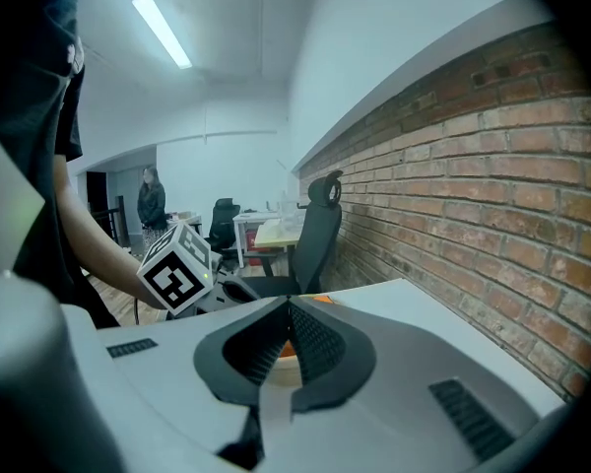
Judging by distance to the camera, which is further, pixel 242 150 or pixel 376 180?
pixel 242 150

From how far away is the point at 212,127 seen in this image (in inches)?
73.88

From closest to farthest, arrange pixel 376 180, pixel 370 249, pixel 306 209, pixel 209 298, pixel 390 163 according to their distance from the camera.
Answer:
pixel 209 298, pixel 390 163, pixel 376 180, pixel 370 249, pixel 306 209

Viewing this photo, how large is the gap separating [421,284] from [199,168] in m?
2.87

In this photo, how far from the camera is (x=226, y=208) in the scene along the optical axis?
2.25m

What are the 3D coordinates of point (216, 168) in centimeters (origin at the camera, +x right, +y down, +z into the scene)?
(-127.8, -108.5, 210.8)

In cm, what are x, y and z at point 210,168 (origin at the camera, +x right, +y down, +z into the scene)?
(-137.7, -110.3, 208.4)

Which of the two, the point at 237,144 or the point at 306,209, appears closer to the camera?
the point at 306,209

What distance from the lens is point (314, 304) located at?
9.7 cm

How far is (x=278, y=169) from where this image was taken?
228.7cm

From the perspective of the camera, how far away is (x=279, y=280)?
1042mm

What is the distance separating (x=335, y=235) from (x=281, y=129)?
2.34 metres

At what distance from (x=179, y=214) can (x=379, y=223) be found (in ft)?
8.65

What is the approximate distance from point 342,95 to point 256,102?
2.19m

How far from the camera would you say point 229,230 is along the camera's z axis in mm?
2183

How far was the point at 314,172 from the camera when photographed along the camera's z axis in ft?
4.97

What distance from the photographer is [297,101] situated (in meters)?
1.33
